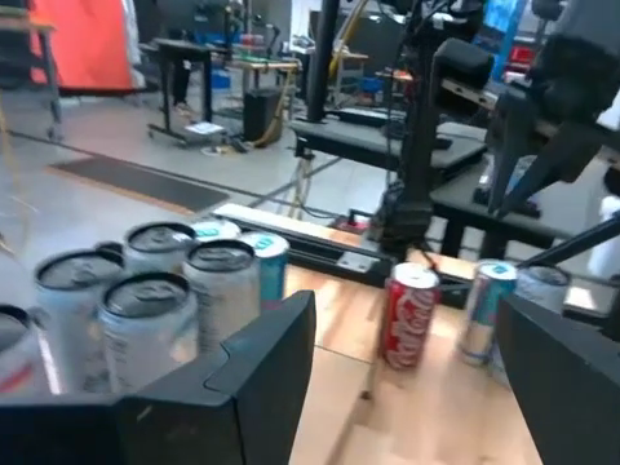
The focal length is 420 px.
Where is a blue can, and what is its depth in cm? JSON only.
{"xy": [495, 279], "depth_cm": 50.6}
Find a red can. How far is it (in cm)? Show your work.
Position in the image: (411, 302)
Edges: (405, 368), (415, 264)
Size in the image = sqrt((415 - 405)^2 + (368 - 264)^2) = 104 px
Real size: about 13.1 cm
Depth = focal length * real size / size in the image = 420 * 13.1 / 104 = 52.9 cm
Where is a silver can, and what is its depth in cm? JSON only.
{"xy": [72, 277], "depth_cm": 28.1}
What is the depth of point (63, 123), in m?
4.223
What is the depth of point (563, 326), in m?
0.083
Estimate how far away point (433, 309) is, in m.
0.499
